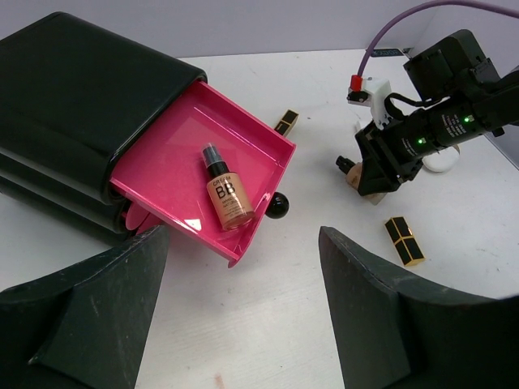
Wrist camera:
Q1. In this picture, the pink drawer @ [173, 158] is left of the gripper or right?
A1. Left.

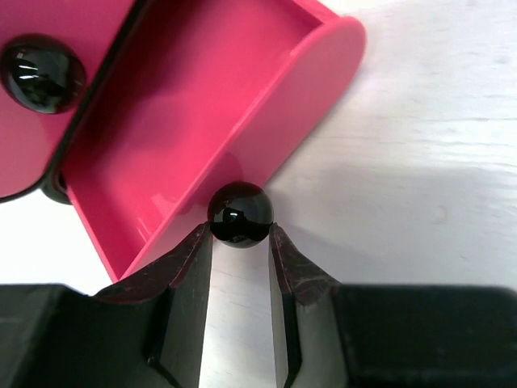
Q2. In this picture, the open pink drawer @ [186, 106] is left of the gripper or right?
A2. Left.

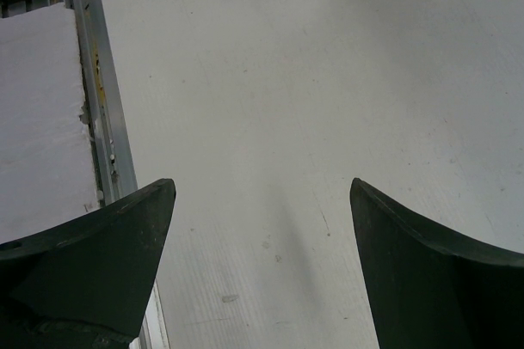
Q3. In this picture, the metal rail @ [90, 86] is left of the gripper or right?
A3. Left.

